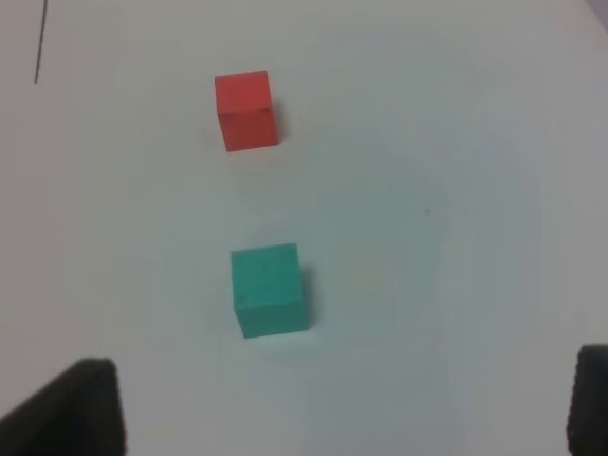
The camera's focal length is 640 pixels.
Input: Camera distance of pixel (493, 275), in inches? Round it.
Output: 16 in
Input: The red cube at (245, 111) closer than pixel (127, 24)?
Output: yes
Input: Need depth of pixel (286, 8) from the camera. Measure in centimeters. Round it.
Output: 60 cm
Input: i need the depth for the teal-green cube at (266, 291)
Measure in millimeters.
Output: 352 mm
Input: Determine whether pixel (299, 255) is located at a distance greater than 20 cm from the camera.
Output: yes
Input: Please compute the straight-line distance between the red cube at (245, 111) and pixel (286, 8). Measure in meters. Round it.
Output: 0.20 m
